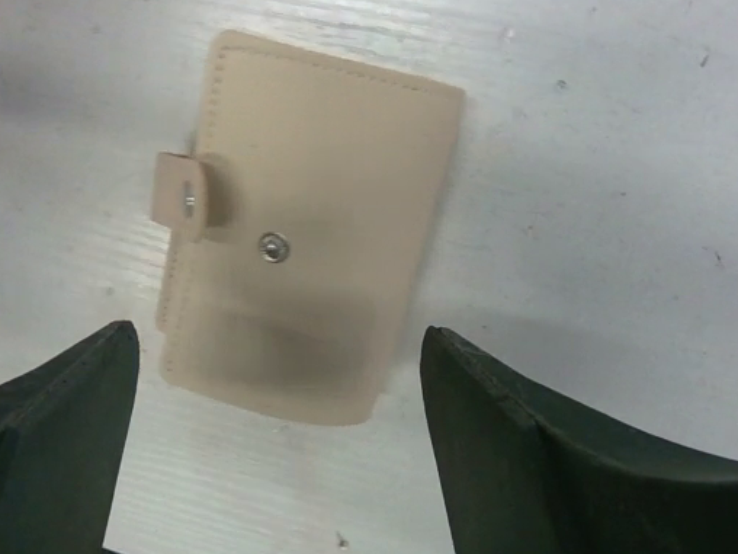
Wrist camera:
Prompt: Is the gap between the camera and pixel 96,275 smaller than 40 cm?
Response: Yep.

Prompt: Is the gap between the camera and the tan card holder at 304,261 smaller than 30 cm?
Response: Yep.

Prompt: Is the gap between the camera and pixel 317,281 smaller than 48 cm?
Response: Yep.

